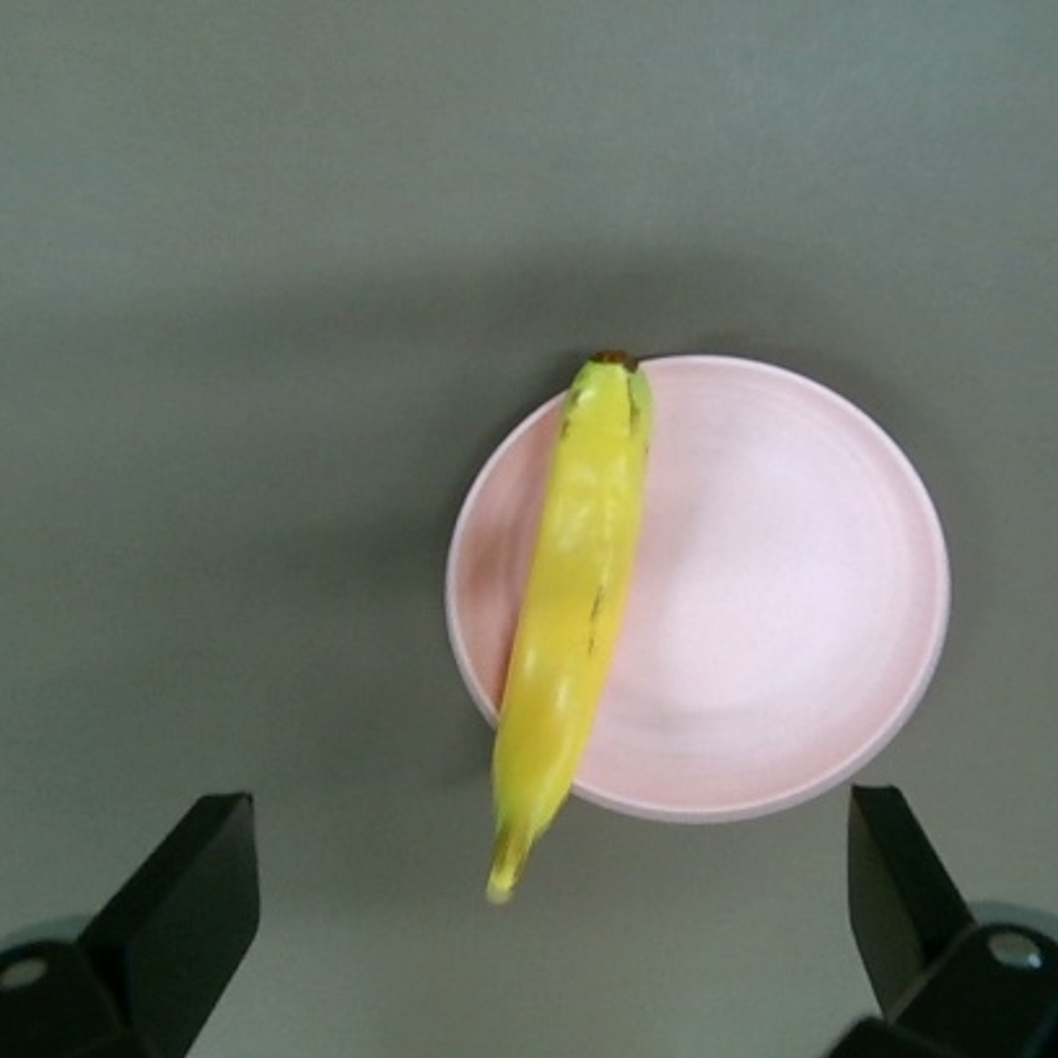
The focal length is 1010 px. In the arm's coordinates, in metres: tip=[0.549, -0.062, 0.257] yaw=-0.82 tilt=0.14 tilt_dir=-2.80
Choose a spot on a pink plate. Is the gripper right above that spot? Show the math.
Pink plate: at (781, 592)
Where the gripper would land: (614, 463)
Offset right in the picture ≈ 0.067 m
Offset up in the picture ≈ -0.065 m
Picture right, in the arm's axes = (cos(yaw), sin(yaw)) = (cos(-0.82), sin(-0.82)) = (0.682, -0.731)
Picture up, in the arm's axes = (-sin(yaw), cos(yaw)) = (0.731, 0.682)
Move = offset right * picture right + offset up * picture up = 0.067 * (0.682, -0.731) + (-0.065) * (0.731, 0.682) = (-0.002, -0.093) m
Goal = tip + move = (0.549, -0.062) + (-0.002, -0.093) = (0.547, -0.155) m
Length of the move = sqrt((-0.002)^2 + (-0.093)^2) = 0.093 m
Lined up (within 0.02 m)? 0.093 >= 0.02, so no
